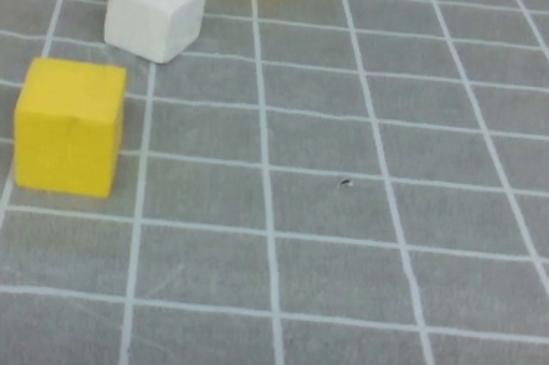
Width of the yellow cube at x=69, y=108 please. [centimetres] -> around 3.7 cm
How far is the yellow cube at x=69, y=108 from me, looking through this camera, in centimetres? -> around 31.5 cm
